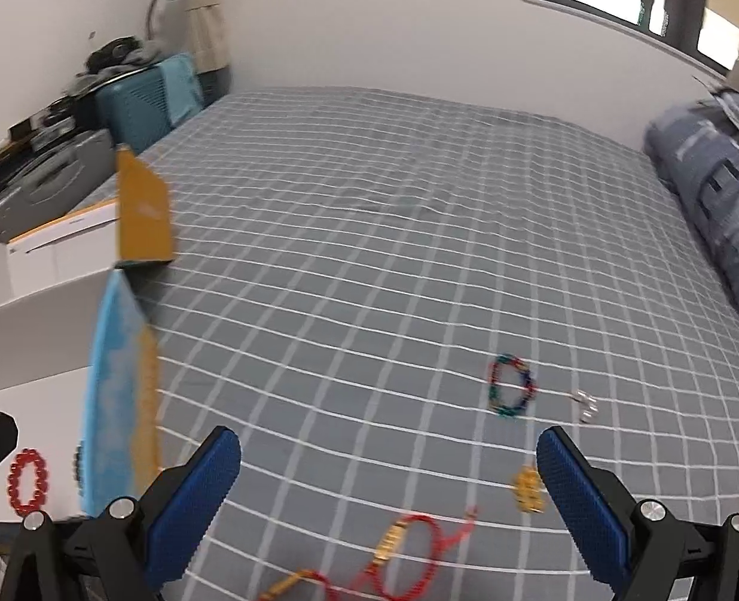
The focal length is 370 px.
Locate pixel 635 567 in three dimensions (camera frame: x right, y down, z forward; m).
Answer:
(0.050, 0.050, 0.042)

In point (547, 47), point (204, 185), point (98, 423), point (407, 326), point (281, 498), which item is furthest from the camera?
point (547, 47)

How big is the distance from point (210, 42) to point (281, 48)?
0.25m

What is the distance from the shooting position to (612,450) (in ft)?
0.92

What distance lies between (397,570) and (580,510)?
209 mm

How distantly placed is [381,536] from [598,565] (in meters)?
0.22

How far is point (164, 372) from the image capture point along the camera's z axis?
1.135 ft

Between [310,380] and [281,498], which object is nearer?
[281,498]

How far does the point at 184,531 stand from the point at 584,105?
1.23 metres

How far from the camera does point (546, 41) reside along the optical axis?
30.44 inches

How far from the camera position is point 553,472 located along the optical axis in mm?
90

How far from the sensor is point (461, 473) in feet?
0.90

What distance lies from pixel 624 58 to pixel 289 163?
0.99 meters

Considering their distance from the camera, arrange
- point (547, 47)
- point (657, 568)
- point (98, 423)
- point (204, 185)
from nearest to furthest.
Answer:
point (657, 568)
point (98, 423)
point (204, 185)
point (547, 47)

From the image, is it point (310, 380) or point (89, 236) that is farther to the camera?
point (89, 236)

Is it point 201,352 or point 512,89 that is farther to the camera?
point 512,89

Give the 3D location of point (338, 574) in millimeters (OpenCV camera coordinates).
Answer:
(-26, 199, 215)

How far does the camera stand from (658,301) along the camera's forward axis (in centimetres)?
46.1

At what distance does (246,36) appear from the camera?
98.9 centimetres

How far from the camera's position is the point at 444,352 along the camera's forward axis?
0.38 metres

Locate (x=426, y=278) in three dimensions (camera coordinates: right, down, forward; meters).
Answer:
(0.073, -0.029, 0.473)

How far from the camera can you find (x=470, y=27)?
0.82 metres

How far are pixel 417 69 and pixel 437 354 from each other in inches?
37.91
